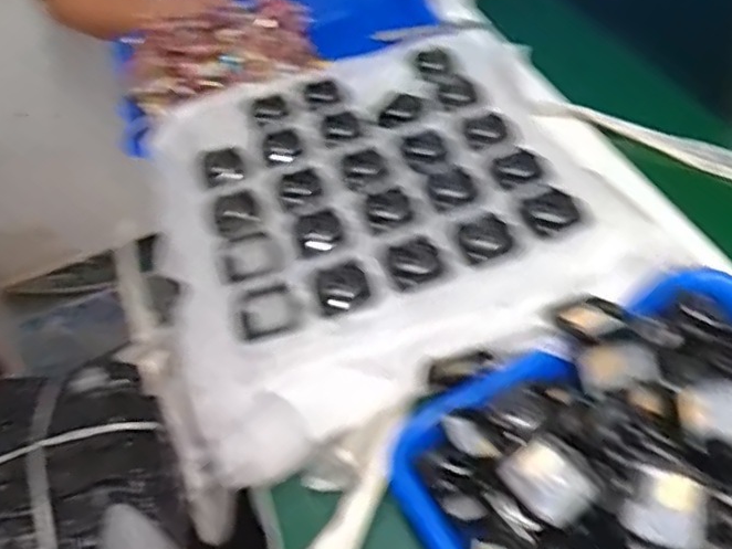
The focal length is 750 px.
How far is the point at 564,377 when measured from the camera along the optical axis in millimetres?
431

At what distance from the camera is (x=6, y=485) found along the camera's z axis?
1.058 metres

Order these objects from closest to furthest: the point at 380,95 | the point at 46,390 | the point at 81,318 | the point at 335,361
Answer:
the point at 335,361 < the point at 380,95 < the point at 46,390 < the point at 81,318

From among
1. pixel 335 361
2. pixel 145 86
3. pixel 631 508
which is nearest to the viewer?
pixel 631 508

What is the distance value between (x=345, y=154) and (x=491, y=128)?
113 millimetres

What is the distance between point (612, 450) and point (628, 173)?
0.863 feet

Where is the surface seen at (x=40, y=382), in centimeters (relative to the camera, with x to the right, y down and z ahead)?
(-53.6, 17.8, 124.6)

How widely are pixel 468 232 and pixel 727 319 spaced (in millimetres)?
163

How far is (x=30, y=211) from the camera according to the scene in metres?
1.557

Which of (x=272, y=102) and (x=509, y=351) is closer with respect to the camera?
(x=509, y=351)

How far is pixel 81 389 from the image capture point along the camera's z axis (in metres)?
1.176

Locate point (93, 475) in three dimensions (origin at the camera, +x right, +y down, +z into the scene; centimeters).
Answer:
(-38.5, 28.4, 107.0)

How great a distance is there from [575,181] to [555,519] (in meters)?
0.241

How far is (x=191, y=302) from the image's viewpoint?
0.501 m

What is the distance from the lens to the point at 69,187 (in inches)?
61.15

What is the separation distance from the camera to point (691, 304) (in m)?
0.446

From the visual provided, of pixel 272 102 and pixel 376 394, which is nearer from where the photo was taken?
pixel 376 394

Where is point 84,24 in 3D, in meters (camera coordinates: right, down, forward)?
(-0.432, -0.385, 1.145)

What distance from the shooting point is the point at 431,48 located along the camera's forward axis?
2.100ft

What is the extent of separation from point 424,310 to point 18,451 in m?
0.874

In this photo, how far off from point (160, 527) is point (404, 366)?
0.738m

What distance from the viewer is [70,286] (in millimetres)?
1616

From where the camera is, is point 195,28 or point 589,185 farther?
point 195,28
